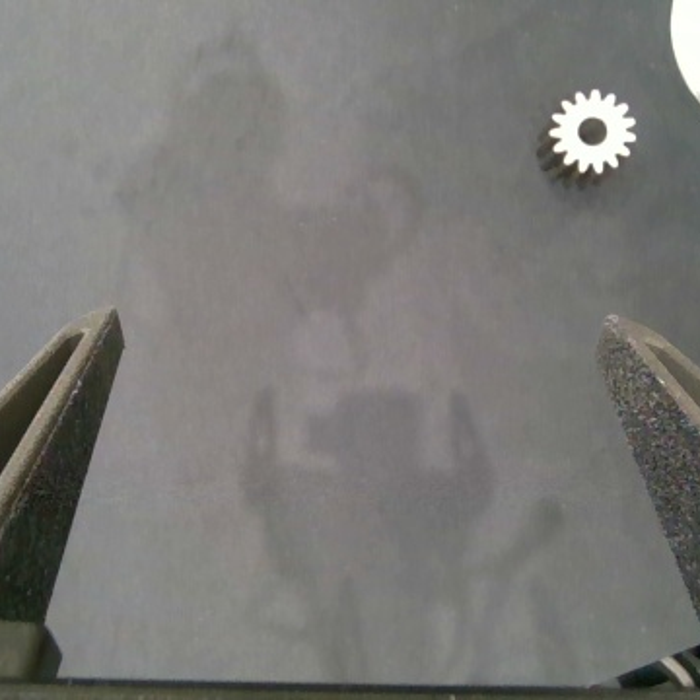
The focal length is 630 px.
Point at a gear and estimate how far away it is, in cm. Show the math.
Pixel: (590, 135)
Endpoints: (571, 177), (608, 95)
Size in pixels = sqrt((608 - 571)^2 + (177 - 95)^2) = 90 px
Real size: about 4.4 cm
Depth = focal length * real size / size in pixels = 630 * 4.4 / 90 = 30.8 cm
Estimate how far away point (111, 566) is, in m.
0.354
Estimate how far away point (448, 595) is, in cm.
34.2
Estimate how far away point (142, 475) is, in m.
0.354
